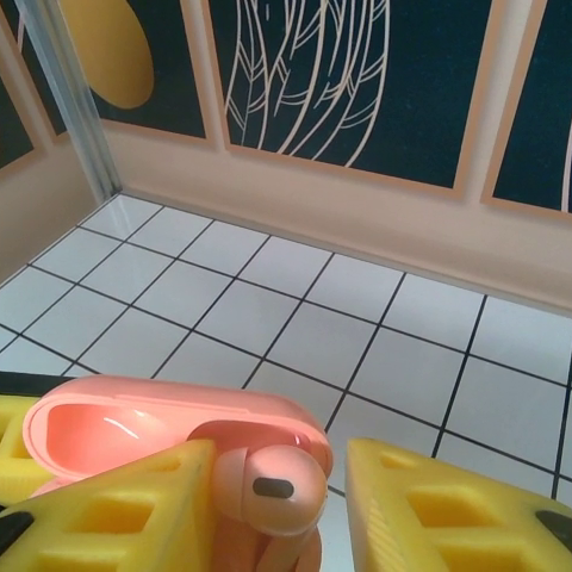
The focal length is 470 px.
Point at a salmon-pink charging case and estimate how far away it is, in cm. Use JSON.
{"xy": [97, 423], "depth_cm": 9.8}
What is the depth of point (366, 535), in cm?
7.4
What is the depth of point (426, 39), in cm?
45.3
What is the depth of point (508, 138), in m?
0.474
